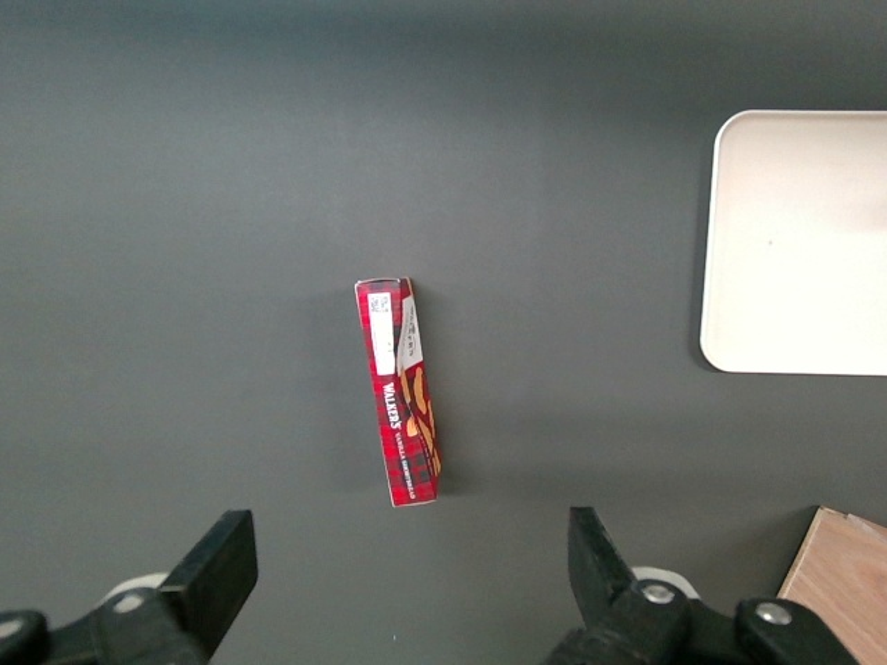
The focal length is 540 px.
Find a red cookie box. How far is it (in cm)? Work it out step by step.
Location: (399, 394)
Edge pixels: (382, 278), (419, 503)
Span in pixels = √((419 − 382)² + (503 − 278)²) = 228 px
Real span ≈ 22.7 cm
Depth = focal length × real span ÷ span in pixels = 540 × 22.7 ÷ 228 = 53.8 cm
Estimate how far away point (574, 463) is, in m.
0.596
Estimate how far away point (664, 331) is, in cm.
57.5
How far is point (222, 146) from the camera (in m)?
0.567
